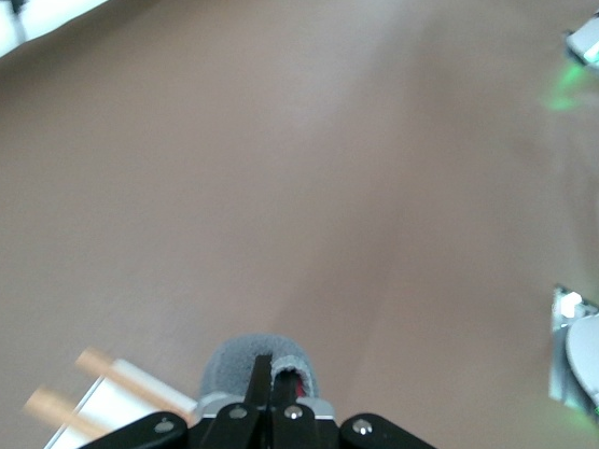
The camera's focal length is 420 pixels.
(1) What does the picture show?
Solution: A black gripper holds or touches a grey rounded object above a plain brownish surface, with wooden rods on a white piece at lower left and shiny or pale objects at the right edge.
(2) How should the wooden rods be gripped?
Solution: Gently, around the rod's sides
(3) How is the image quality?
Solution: The image is somewhat soft, with bright spots at the edges and a green glow at the upper right.
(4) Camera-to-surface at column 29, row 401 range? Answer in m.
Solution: 0.398m
